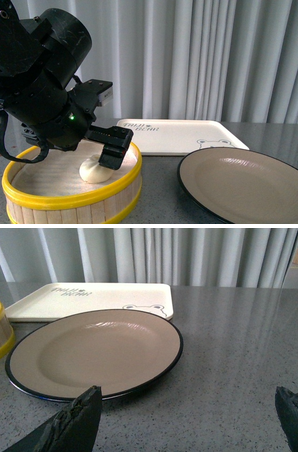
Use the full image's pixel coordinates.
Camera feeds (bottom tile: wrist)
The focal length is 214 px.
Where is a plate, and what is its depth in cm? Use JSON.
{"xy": [98, 355], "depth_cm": 32.2}
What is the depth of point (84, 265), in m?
0.687
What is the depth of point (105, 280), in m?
0.734
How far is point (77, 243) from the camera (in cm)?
68.6
